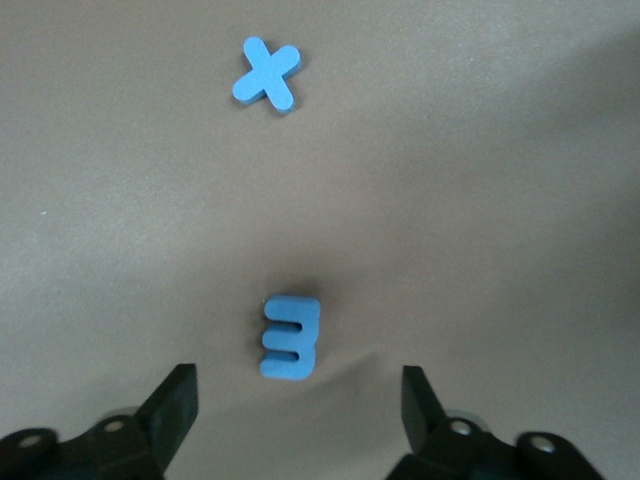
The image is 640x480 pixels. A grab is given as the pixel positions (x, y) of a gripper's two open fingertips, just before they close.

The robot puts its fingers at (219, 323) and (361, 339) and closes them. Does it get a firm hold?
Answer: Yes

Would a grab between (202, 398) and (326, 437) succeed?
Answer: No

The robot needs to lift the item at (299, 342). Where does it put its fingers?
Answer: [[240, 330], [341, 341]]

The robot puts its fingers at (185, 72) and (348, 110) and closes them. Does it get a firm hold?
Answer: Yes

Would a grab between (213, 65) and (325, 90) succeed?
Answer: Yes

